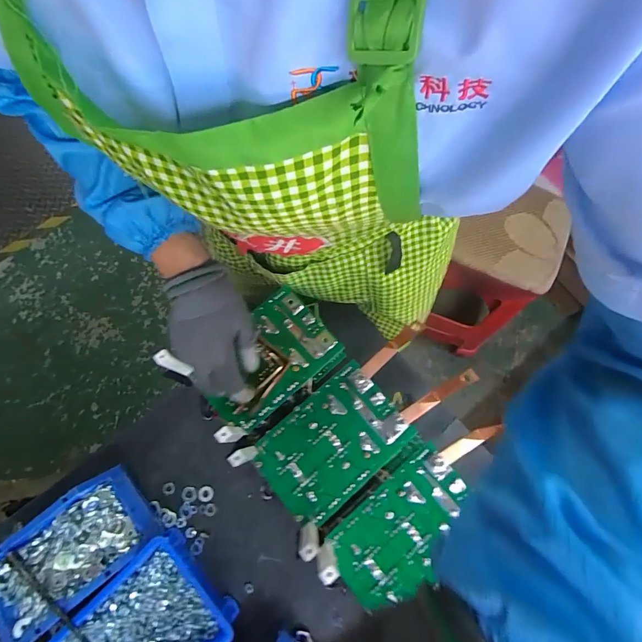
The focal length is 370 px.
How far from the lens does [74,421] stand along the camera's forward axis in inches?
46.82

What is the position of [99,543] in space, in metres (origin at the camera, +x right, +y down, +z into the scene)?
(-0.280, 0.281, 0.455)

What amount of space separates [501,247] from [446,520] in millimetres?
702

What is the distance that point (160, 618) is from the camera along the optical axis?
1.513ft

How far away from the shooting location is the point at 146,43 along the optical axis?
0.16 meters

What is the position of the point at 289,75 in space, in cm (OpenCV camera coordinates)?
(-1.3, -10.4, 15.4)

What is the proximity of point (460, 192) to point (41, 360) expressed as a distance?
148.2cm

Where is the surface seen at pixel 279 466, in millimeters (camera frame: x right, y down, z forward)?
(-47, 164, 413)

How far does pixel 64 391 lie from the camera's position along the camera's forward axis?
1210 mm

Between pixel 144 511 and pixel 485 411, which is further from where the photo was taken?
pixel 485 411

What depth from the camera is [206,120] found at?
18.9 cm

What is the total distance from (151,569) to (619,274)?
0.58 metres

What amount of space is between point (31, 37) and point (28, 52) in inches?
0.44

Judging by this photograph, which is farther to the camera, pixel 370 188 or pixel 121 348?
pixel 121 348

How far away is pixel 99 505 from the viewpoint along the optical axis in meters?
0.47

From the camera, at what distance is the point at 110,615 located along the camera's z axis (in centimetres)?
45.4

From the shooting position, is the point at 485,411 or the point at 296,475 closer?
the point at 296,475

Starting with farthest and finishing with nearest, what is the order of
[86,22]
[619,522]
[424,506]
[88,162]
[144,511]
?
1. [144,511]
2. [424,506]
3. [88,162]
4. [619,522]
5. [86,22]

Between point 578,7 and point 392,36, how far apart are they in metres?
0.06

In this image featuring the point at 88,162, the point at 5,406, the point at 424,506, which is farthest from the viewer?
the point at 5,406

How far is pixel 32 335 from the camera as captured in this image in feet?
4.12

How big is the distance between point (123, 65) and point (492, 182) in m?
0.19

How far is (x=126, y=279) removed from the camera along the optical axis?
4.400 ft
